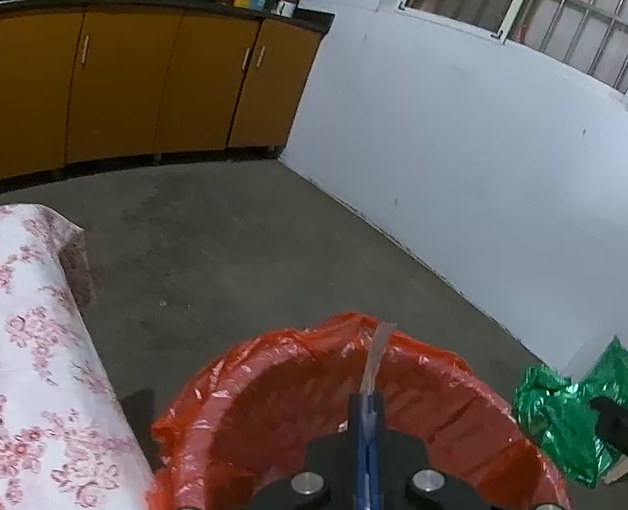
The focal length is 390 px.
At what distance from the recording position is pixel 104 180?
57.70 inches

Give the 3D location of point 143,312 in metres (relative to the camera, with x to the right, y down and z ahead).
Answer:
(-0.449, 0.135, 0.941)

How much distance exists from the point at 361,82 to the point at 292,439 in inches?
65.61

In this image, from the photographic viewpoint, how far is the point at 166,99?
59.15 inches

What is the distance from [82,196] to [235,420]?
4.696 ft

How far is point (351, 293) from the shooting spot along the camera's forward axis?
1262 mm

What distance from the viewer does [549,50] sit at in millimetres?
1210

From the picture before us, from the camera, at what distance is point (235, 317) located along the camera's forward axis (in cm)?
102.2

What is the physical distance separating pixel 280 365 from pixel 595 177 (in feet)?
4.024

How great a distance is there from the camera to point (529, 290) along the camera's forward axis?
123.6 cm

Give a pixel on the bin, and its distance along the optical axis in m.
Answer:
(304, 391), 0.294 m

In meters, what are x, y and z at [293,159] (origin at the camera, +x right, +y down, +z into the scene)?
(-0.118, -0.516, 2.067)

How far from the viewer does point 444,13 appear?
1.515 metres

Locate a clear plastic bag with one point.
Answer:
[377,356]

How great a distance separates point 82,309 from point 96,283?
0.519 m

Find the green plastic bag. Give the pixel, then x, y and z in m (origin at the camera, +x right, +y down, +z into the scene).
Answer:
(571, 410), at (0.124, 0.072, 0.147)

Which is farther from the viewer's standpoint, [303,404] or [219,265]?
[219,265]

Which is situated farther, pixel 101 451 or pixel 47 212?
pixel 47 212

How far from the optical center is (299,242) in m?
1.444

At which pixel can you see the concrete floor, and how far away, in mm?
(254, 251), 1321 mm

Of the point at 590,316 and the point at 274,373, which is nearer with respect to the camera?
the point at 274,373
